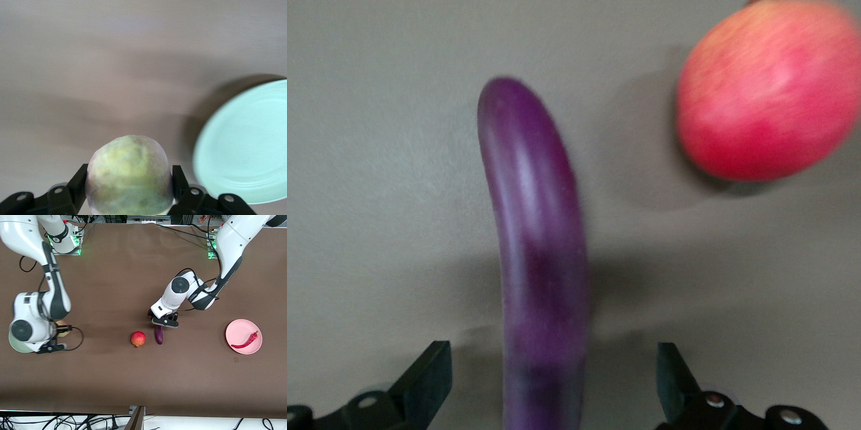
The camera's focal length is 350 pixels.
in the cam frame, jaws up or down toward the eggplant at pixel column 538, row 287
Up
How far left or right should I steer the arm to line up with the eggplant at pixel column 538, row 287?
0.6 cm left
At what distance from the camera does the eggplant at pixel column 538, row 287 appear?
~14.5 cm
